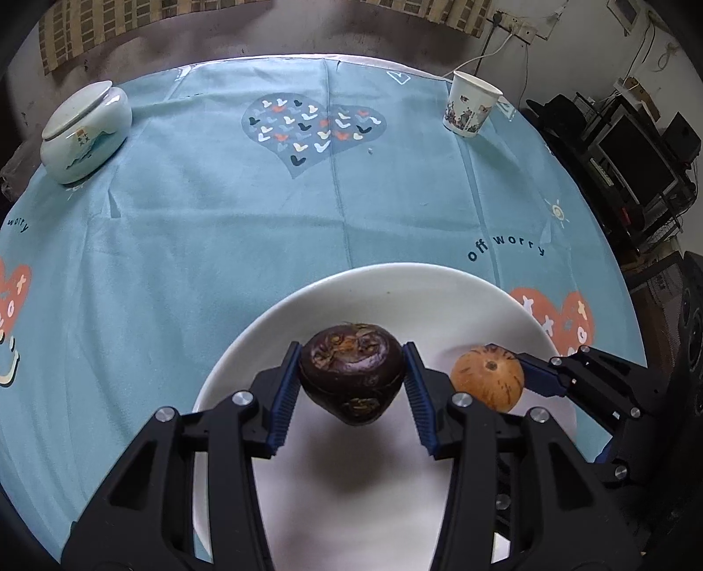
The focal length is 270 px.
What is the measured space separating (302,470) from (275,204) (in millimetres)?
187

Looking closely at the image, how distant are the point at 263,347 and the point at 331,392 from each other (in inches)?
1.81

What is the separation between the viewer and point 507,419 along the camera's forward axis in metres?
0.069

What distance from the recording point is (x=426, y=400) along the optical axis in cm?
8.0

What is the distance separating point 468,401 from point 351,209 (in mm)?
173

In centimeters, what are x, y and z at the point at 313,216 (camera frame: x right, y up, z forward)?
(-3.0, 4.8, 20.4)

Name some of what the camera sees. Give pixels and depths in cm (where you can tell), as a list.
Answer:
- pale lidded ceramic jar (86, 131)
- dark purple fruit (351, 374): 10.1 cm
- orange-brown fruit (488, 377): 12.9 cm
- printed paper cup (472, 105): 26.8 cm
- white plate (395, 289): 15.5 cm
- blue tablecloth (219, 211): 19.0 cm

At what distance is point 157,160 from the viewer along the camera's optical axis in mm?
200

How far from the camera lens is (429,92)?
0.346 metres

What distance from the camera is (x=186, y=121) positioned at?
23.2cm

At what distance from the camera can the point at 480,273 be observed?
0.209 metres

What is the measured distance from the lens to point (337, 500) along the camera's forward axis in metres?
0.116

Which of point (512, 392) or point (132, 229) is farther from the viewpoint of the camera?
point (132, 229)

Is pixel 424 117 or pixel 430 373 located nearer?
pixel 430 373

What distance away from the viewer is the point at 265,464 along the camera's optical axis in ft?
0.384

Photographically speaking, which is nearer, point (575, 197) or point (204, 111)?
point (204, 111)

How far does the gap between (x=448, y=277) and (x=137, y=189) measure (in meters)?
0.272

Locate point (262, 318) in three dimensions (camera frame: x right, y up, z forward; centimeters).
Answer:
(-4.4, -1.9, 12.7)
